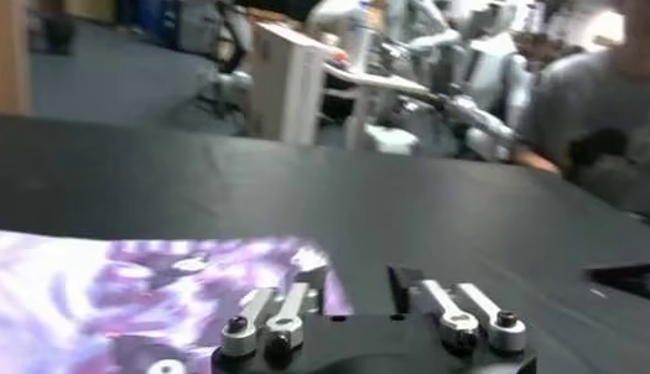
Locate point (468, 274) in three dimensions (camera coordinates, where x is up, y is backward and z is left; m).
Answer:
(-0.085, -0.391, -0.140)

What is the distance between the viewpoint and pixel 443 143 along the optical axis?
405.1 centimetres

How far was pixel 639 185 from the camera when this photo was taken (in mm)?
1016

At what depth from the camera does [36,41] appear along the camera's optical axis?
4321mm

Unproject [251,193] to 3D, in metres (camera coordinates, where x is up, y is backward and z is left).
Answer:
(-0.007, -0.459, 0.081)

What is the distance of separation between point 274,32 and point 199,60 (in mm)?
4541

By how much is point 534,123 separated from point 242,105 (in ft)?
9.624

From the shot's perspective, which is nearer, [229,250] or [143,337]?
[143,337]

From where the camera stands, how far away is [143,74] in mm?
4232

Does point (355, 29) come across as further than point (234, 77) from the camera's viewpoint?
No

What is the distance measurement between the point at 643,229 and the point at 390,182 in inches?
16.04

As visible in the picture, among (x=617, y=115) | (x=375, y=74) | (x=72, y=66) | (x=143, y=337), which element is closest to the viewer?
(x=143, y=337)

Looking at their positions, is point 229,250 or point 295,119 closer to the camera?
point 229,250

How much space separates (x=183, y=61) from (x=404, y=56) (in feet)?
11.571

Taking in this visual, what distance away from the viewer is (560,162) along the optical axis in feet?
3.795

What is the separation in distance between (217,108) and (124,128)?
9.980 feet

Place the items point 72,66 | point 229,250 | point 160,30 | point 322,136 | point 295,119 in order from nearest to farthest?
point 229,250, point 295,119, point 322,136, point 72,66, point 160,30

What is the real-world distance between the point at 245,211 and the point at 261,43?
4.580 feet

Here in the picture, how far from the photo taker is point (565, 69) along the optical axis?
108.1 centimetres

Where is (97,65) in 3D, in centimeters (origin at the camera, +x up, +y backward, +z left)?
(124.5, -421.1, 232.4)

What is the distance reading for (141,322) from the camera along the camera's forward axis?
10.21 inches

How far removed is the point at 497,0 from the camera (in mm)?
1839

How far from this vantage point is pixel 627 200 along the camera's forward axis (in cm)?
104.5
